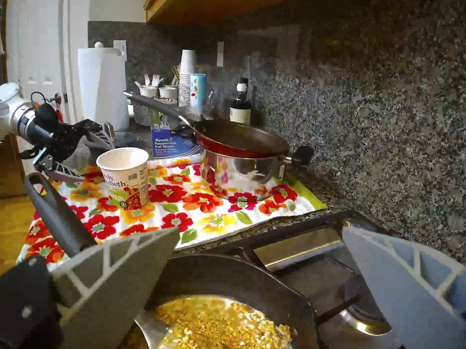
<question>Estimate the distance from the camera to the pot located at (229,176).</question>
<answer>18.3 in</answer>
<question>ok so the paper cup located at (130,181) and the floral towel located at (183,201), which one is further away from the camera in this shot</question>
<answer>the floral towel</answer>
<question>What's the real length of the paper cup located at (130,181), longest dimension?</question>
<answer>4.6 in</answer>
